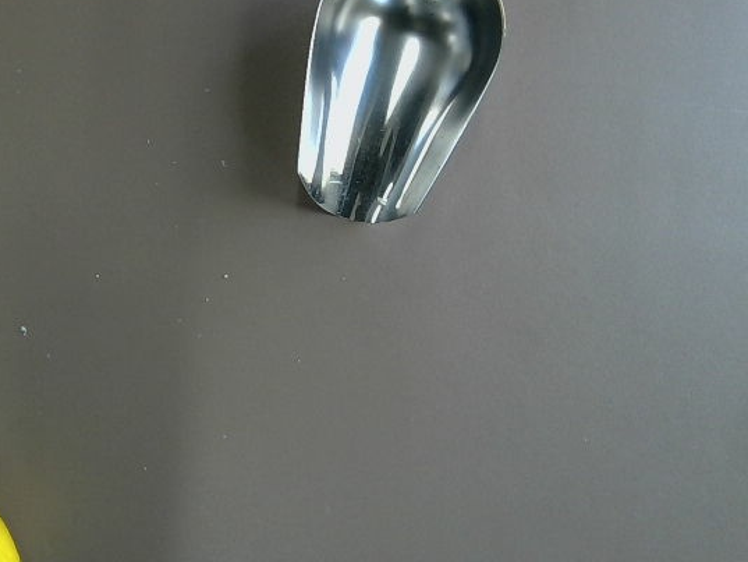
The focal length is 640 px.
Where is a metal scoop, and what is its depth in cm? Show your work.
Pixel: (408, 24)
Edge pixels: (312, 36), (492, 72)
Apparent span = √((492 − 312)² + (72 − 36)²) = 184 px
Physical span ≈ 9.6 cm
Distance from the camera = focal length × physical span / apparent span = 640 × 9.6 / 184 = 33.4 cm
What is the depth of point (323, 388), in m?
0.35
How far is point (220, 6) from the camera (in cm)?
36.8
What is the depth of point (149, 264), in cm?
35.6
